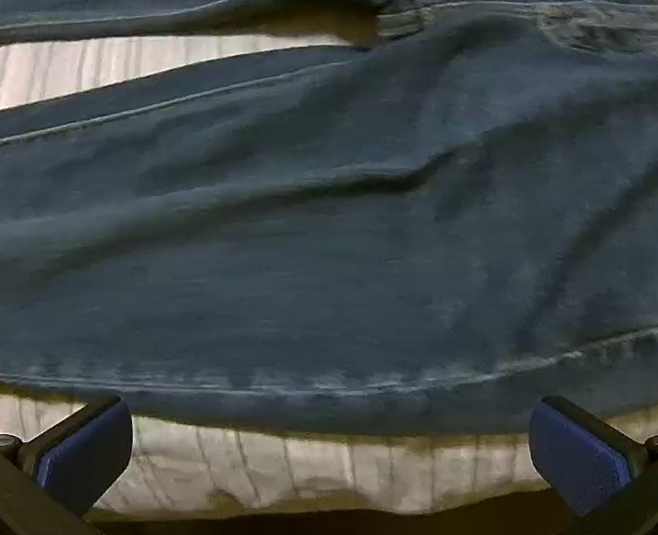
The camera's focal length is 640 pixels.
Estimate the camera's range to pixel (369, 404).
about 30.0 cm
Less than 20 cm from the camera: is that where pixel (287, 296) is?
nope
Depth reading at pixel (506, 260)?
about 31.2 cm
Could you estimate how far pixel (392, 155) is from the camera?
about 33.7 cm
